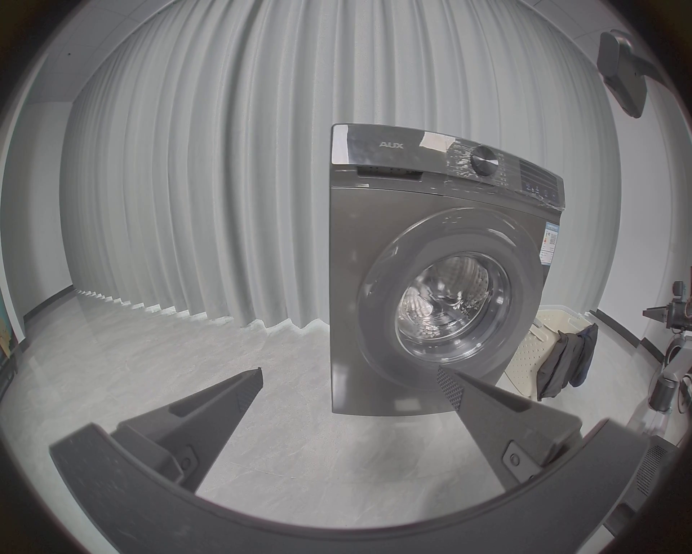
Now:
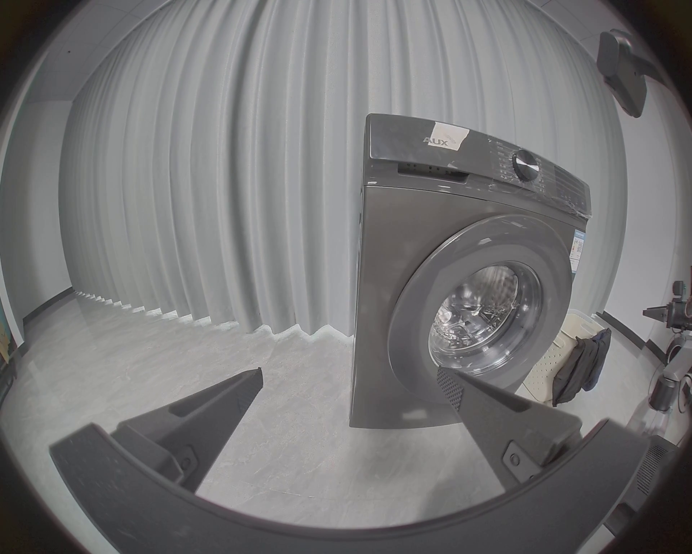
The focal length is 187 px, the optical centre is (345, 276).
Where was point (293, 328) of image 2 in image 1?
[285, 322]
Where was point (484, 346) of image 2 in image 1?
[457, 338]
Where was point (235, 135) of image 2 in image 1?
[228, 139]
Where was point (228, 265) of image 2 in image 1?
[223, 262]
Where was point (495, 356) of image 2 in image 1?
[466, 348]
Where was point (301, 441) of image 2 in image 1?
[286, 426]
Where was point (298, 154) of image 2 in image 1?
[286, 157]
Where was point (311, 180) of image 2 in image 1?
[299, 181]
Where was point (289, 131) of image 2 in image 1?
[278, 135]
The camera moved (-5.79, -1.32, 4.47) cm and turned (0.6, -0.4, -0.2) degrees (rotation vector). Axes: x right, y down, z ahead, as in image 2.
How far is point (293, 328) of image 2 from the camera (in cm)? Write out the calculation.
Same point in image 1: (285, 322)
Lens distortion: small
With the camera's turn undone = (285, 322) rotated by (-0.6, 0.4, 0.2) degrees = (286, 324)
Shift in x = 286 - 293 = -7 px, too small to triangulate
Depth: about 107.6 cm
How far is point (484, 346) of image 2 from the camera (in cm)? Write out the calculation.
Same point in image 1: (457, 338)
Lens distortion: too large to triangulate
Depth: about 42.8 cm
